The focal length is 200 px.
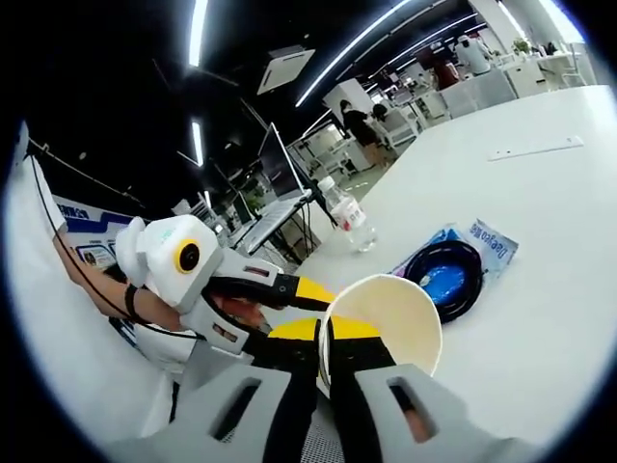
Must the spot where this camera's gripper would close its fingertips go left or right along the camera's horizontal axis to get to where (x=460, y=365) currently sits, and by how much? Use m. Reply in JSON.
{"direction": "right", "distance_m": 0.134}

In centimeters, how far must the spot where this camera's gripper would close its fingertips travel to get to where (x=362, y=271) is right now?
27.2

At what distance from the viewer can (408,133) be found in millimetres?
2534

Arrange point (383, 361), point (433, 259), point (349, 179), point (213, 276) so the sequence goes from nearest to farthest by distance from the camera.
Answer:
point (383, 361), point (213, 276), point (433, 259), point (349, 179)

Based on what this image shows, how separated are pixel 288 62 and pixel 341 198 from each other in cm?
337.6

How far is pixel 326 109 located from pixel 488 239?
587.1 centimetres

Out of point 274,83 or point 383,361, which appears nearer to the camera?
point 383,361

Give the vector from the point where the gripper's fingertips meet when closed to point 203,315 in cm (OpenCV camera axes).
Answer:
(-10.8, 2.1, 1.2)

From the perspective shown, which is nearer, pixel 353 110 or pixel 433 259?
pixel 433 259

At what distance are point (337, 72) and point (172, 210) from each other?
5.470 meters

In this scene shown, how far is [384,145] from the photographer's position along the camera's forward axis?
3.514 meters

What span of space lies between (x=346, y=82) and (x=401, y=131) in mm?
3045

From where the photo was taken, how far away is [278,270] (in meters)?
0.188

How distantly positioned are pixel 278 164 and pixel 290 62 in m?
3.093

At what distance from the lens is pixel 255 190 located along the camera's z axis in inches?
182.42

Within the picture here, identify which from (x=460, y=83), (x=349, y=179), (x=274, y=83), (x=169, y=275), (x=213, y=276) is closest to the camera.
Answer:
(x=169, y=275)

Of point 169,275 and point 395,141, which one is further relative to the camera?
point 395,141

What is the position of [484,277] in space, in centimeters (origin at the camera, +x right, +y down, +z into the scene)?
(20.5, 6.4, 18.3)

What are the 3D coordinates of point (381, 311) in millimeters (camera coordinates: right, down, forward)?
(42, 56, 122)

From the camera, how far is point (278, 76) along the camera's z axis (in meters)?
2.790

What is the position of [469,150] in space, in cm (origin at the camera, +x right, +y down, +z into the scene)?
(45.5, -22.6, 45.9)

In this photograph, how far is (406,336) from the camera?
0.374 feet

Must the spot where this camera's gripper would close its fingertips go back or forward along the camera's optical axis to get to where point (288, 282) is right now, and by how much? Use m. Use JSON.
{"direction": "forward", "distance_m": 0.050}

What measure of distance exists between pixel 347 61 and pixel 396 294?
18.042ft

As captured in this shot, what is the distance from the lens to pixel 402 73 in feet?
11.886

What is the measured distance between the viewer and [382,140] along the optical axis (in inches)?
136.21

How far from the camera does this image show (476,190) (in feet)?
1.056
